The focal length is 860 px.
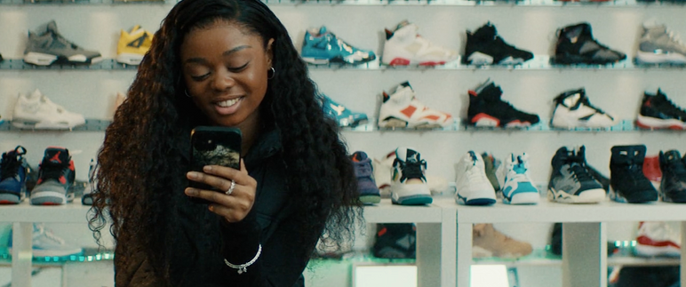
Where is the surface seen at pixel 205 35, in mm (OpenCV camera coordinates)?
(-260, -205, 1613)

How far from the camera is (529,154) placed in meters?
4.36

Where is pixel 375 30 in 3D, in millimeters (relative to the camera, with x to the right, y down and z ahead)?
(153, -553, 4267)

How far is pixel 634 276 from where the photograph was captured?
166 inches

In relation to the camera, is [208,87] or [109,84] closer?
[208,87]

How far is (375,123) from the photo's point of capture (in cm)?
424

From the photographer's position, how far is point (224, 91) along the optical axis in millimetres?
1611

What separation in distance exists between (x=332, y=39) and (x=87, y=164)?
1303mm

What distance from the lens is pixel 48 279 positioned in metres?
3.74

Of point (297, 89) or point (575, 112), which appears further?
point (575, 112)

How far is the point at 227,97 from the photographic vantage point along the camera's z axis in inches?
63.8

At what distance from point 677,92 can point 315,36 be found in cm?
182

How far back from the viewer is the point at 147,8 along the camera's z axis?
4076mm

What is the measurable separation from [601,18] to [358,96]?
1257mm

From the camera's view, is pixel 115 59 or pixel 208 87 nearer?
pixel 208 87

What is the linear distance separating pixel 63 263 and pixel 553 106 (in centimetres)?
242

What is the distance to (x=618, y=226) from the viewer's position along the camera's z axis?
431 centimetres

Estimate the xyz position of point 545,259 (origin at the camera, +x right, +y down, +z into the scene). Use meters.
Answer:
(0.84, 0.49, 3.80)

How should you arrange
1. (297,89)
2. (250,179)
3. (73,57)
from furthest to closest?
(73,57)
(297,89)
(250,179)

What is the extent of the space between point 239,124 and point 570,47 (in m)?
2.82

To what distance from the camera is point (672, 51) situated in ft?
14.0

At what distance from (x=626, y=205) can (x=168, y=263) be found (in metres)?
1.52

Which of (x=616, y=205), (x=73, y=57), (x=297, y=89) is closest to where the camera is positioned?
(x=297, y=89)
